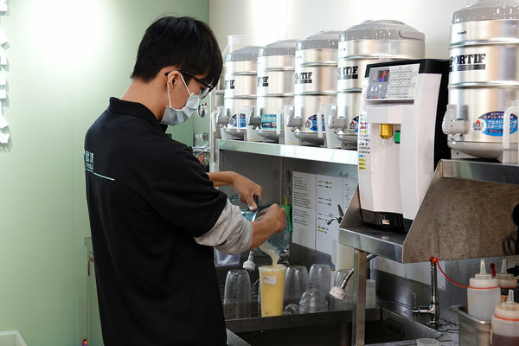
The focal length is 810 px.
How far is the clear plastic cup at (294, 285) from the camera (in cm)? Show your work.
Edge pixels: (298, 264), (295, 304)
Real span ≈ 13.1 cm
Span in the image = √((298 − 295)² + (304 − 264)²) = 40 px
Distance from the camera = focal length × real span ÷ span in the image = 810 × 13.1 ÷ 40 = 265.3 cm
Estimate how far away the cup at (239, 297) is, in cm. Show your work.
Edge pixels: (237, 268), (237, 318)
Real span ≈ 15.5 cm
Span in the image = 318 − 268 = 50 px
Distance from the camera = focal length × real span ÷ span in the image = 810 × 15.5 ÷ 50 = 251.1 cm
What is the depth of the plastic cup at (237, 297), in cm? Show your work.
Edge pixels: (237, 268), (237, 318)
Real span ≈ 15.5 cm
Span in the image = 318 − 268 = 50 px
Distance from the camera = focal length × real span ÷ span in the image = 810 × 15.5 ÷ 50 = 251.1 cm
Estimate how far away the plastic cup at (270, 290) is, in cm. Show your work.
Edge pixels: (272, 265), (273, 316)
Real span ≈ 16.2 cm
Span in the image = √((273 − 272)² + (316 − 265)²) = 51 px
Distance from the camera = focal length × real span ÷ span in the image = 810 × 16.2 ÷ 51 = 257.3 cm
